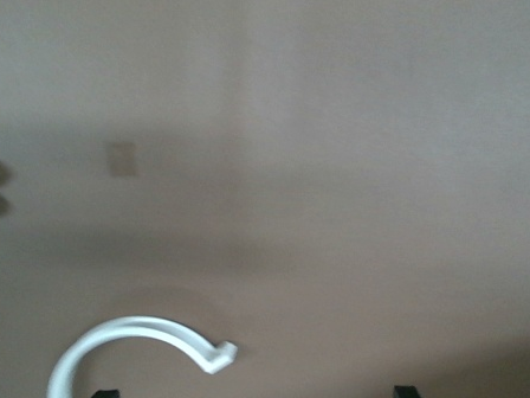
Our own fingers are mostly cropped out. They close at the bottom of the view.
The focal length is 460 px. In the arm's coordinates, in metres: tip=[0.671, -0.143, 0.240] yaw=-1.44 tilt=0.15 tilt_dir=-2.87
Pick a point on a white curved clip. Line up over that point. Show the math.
White curved clip: at (209, 357)
Going straight down, the gripper lands at: (270, 229)
Offset right in the image ≈ -0.057 m
Offset up in the image ≈ -0.113 m
Image right, in the arm's axes = (cos(yaw), sin(yaw)) = (cos(-1.44), sin(-1.44)) = (0.130, -0.991)
Image up, in the arm's axes = (-sin(yaw), cos(yaw)) = (0.991, 0.130)
Move = offset right · image right + offset up · image up = -0.057 · (0.130, -0.991) + (-0.113) · (0.991, 0.130) = (-0.119, 0.042) m
Goal = tip + move = (0.671, -0.143) + (-0.119, 0.042) = (0.552, -0.101) m
Length of the move = √((-0.119)² + 0.042²) = 0.126 m
Lined up to begin with (within 0.02 m)? 0.126 ≥ 0.02, so no
